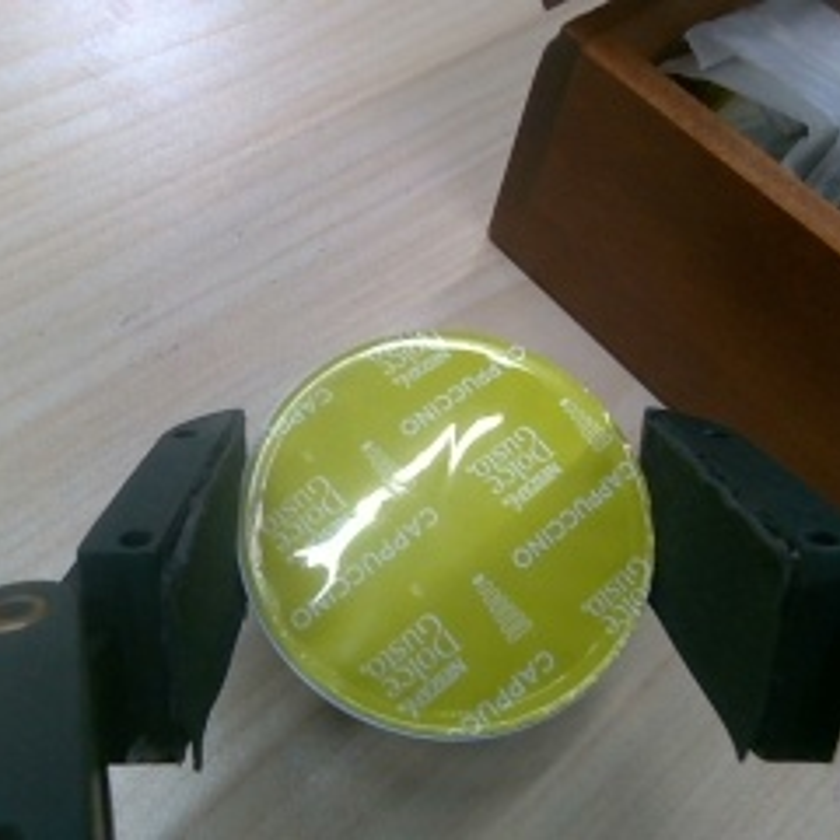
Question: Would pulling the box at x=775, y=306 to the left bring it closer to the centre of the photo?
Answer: yes

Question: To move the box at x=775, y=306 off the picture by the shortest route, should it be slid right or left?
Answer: right

